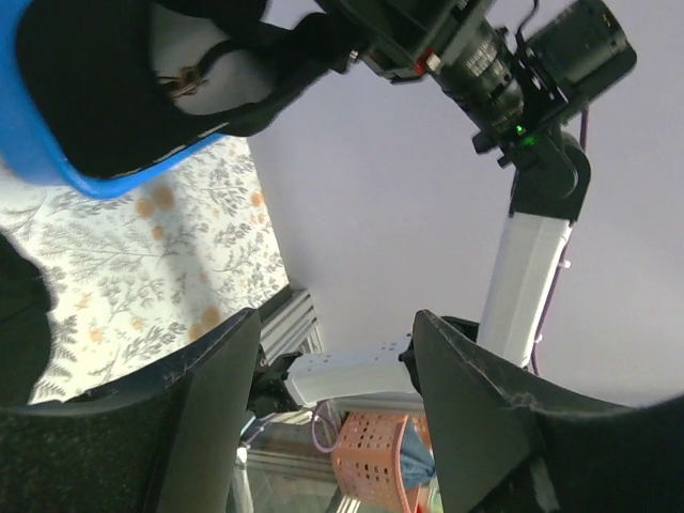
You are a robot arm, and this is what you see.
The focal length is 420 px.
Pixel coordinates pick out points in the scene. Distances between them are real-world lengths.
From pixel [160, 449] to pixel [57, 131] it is 39.2 cm.
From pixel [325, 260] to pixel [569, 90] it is 63.6 cm.
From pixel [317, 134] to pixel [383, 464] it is 69.9 cm.
